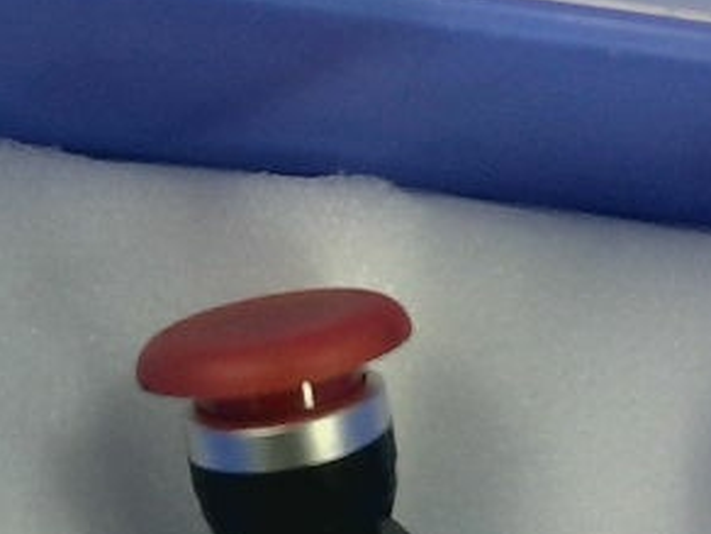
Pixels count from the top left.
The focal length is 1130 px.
the surface at (546, 462) distance to camera - 7.5 in
estimated depth of the surface at (485, 340) - 7.3 in
range to the surface at (103, 113) - 6.5 in
distance camera to the surface at (402, 515) - 7.4 in
